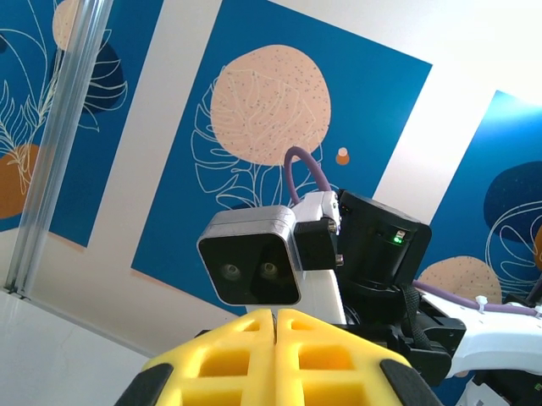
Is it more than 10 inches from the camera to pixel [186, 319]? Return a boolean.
true

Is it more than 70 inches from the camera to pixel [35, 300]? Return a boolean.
false

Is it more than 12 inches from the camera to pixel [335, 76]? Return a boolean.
true

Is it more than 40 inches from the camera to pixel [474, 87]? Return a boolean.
false

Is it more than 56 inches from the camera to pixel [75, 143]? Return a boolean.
false

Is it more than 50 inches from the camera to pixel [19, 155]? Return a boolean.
false

